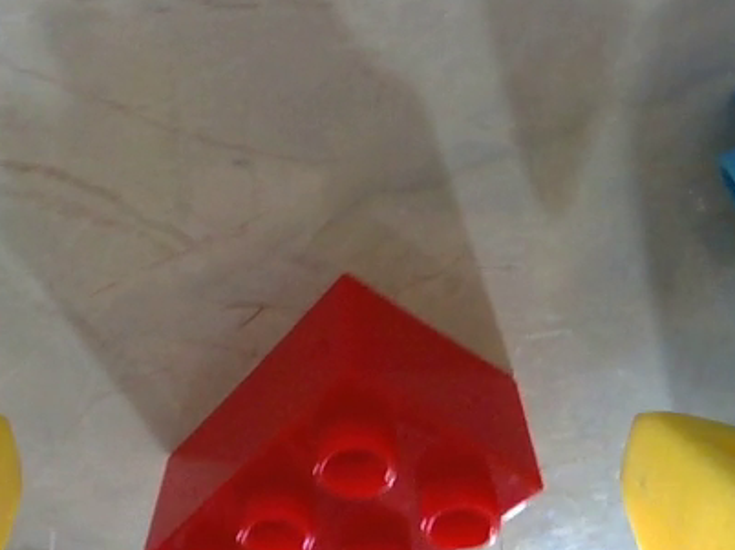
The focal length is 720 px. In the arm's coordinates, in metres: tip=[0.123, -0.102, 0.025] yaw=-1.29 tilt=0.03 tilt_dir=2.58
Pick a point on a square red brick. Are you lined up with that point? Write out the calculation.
Square red brick: at (351, 474)
Where the gripper would land: (319, 452)
Offset right in the picture ~ 0.004 m
Offset up in the picture ~ 0.005 m, after correcting for the viewing angle (in raw pixels, the point is below the landing spot)
Picture right, in the arm's axes = (cos(yaw), sin(yaw)) = (cos(-1.29), sin(-1.29)) = (0.277, -0.961)
Picture up, in the arm's axes = (-sin(yaw), cos(yaw)) = (0.961, 0.277)
Move = offset right * picture right + offset up * picture up = 0.004 * (0.277, -0.961) + 0.005 * (0.961, 0.277) = (0.006, -0.002) m
Goal = tip + move = (0.123, -0.102) + (0.006, -0.002) = (0.129, -0.104) m
Distance to move = sqrt(0.006**2 + (-0.002)**2) = 0.006 m
Lined up (within 0.02 m)? 0.006 < 0.02, so yes
